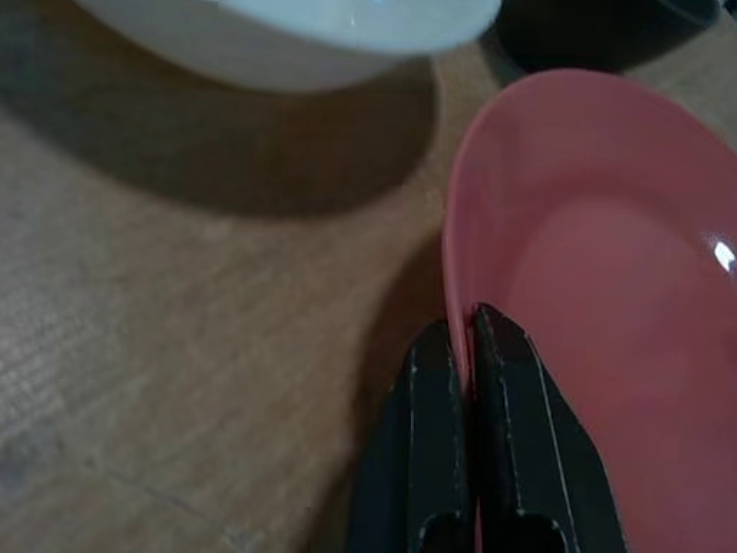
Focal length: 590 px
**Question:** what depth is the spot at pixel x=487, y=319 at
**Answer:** The spot at pixel x=487, y=319 lies at roughly 3.8 in from the camera.

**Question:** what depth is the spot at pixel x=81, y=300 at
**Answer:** The spot at pixel x=81, y=300 lies at roughly 5.1 in from the camera.

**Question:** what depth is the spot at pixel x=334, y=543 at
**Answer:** The spot at pixel x=334, y=543 lies at roughly 5.3 in from the camera.

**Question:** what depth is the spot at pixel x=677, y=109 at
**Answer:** The spot at pixel x=677, y=109 lies at roughly 7.1 in from the camera.

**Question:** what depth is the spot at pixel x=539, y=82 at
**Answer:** The spot at pixel x=539, y=82 lies at roughly 5.8 in from the camera.

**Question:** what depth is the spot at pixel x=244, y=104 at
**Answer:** The spot at pixel x=244, y=104 lies at roughly 6.7 in from the camera.

